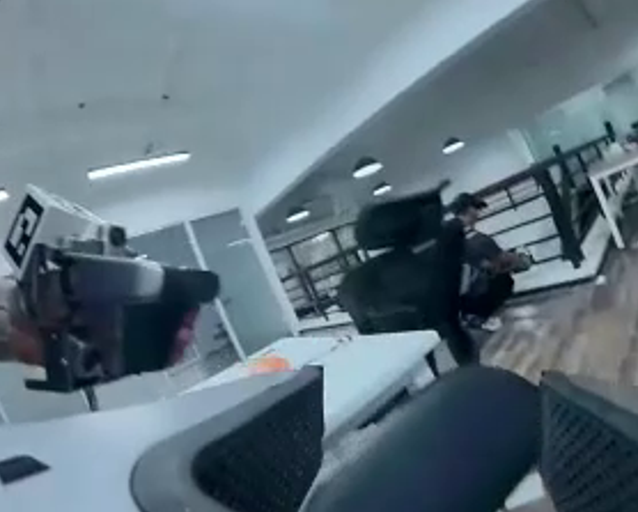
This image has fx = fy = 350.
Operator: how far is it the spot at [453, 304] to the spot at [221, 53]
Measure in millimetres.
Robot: 4013 mm.
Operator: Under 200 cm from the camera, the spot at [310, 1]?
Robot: Nope.
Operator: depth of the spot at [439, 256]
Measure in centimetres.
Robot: 105.8 cm.
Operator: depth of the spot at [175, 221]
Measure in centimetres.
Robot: 530.0 cm.
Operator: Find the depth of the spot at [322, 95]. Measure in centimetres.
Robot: 383.2 cm.
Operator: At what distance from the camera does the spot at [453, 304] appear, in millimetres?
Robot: 1203 mm.
